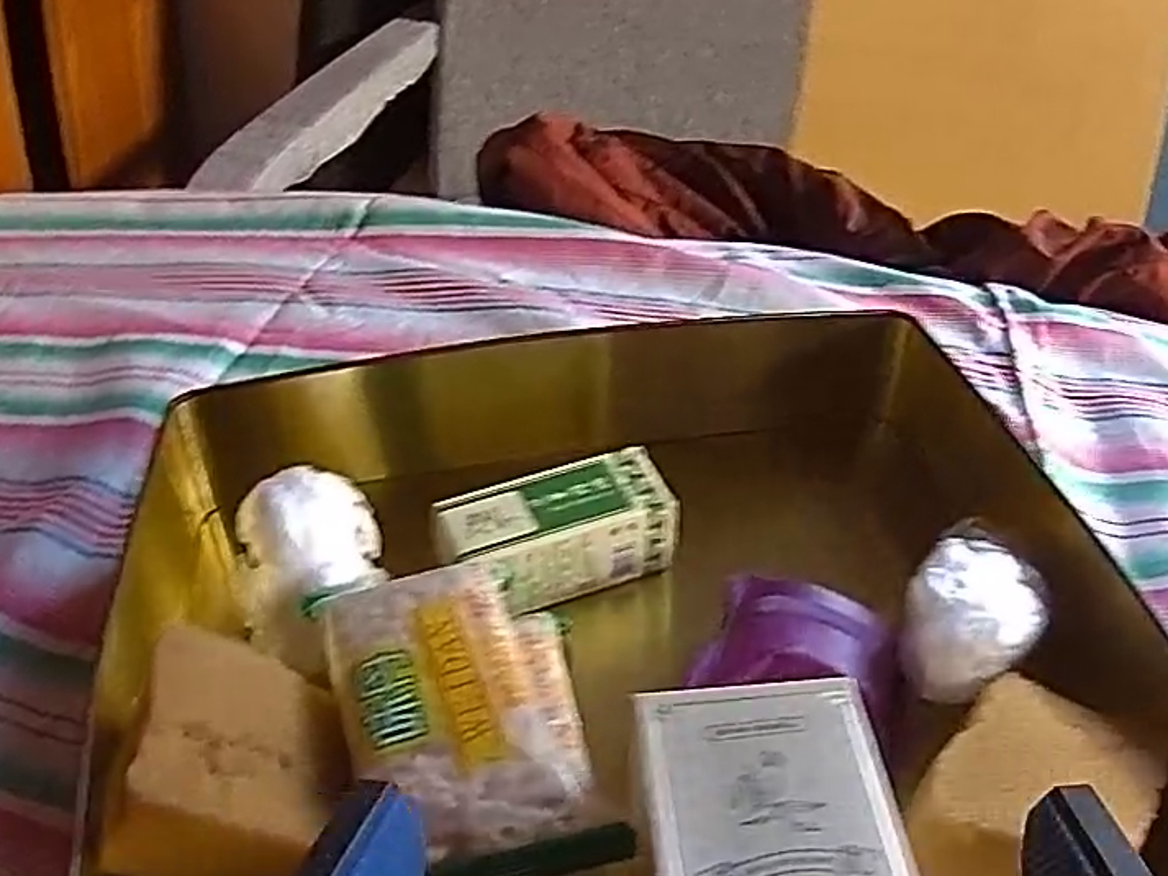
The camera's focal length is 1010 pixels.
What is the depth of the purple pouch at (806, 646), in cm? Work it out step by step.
Actual size ~ 5.0 cm
Opposite edges: (721, 627), (895, 667)
Size in the image = sqrt((895 - 721)**2 + (667 - 627)**2) = 179 px
Depth = focal length * actual size / size in the image = 1010 * 5.0 / 179 = 28.2 cm
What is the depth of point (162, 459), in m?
0.29
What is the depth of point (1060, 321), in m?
0.48
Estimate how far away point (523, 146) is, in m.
0.56
